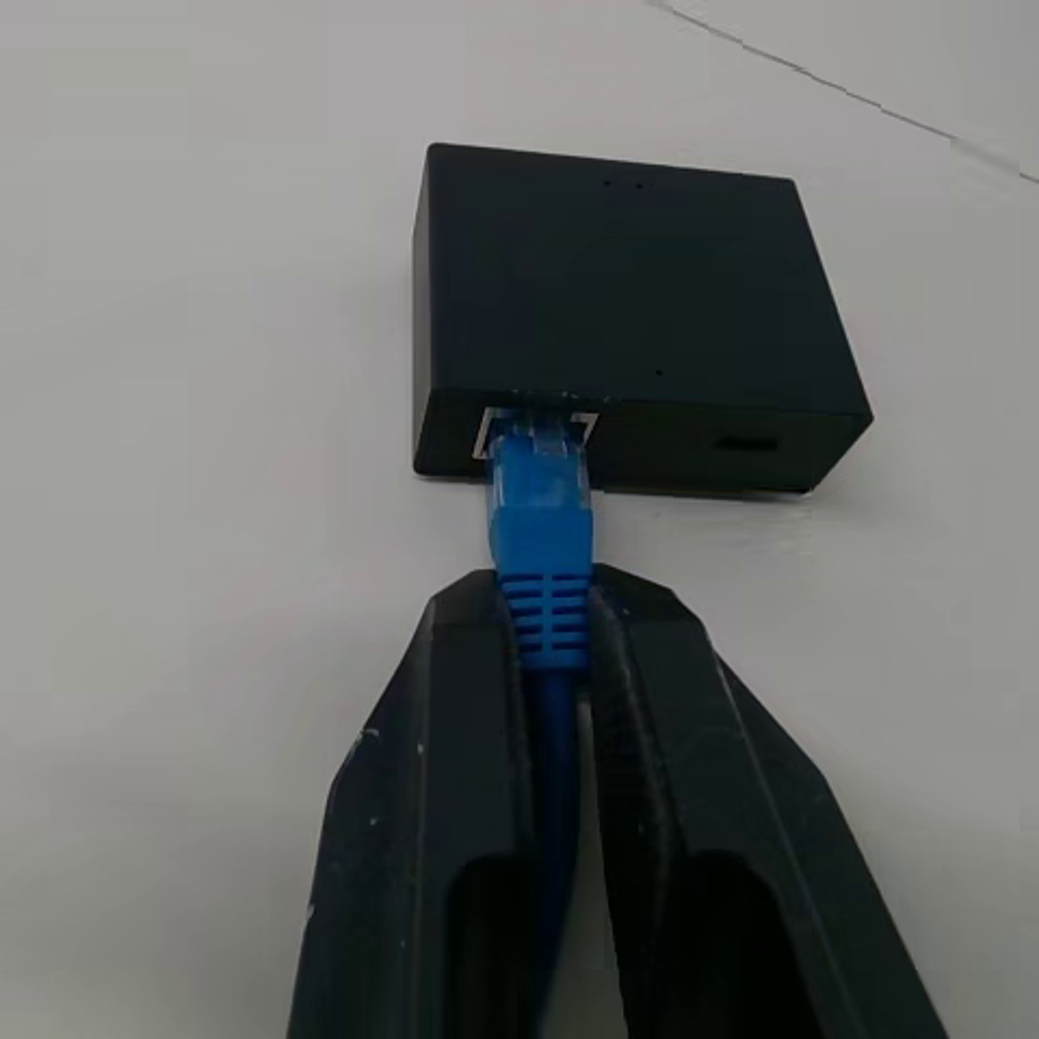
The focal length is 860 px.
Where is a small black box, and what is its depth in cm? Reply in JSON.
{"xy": [624, 306], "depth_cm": 10.3}
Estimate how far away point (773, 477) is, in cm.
11.1
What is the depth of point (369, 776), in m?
0.068
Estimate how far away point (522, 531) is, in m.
0.088
